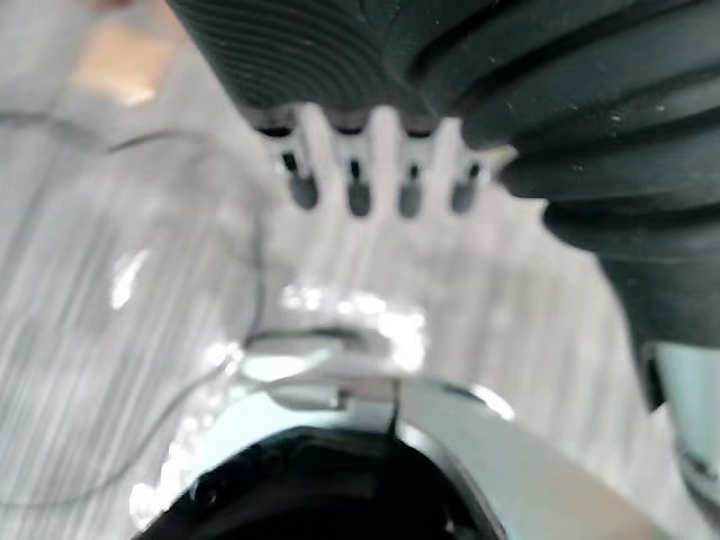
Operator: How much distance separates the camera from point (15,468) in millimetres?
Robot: 480 mm
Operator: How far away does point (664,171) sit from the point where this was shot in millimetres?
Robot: 59 mm
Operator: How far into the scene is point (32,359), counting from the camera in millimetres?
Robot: 494 mm
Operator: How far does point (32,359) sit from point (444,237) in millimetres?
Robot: 671 mm
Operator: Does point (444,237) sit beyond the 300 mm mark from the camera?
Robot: Yes
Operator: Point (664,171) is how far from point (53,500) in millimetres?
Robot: 746 mm
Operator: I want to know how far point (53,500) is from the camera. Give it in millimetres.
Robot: 487 mm
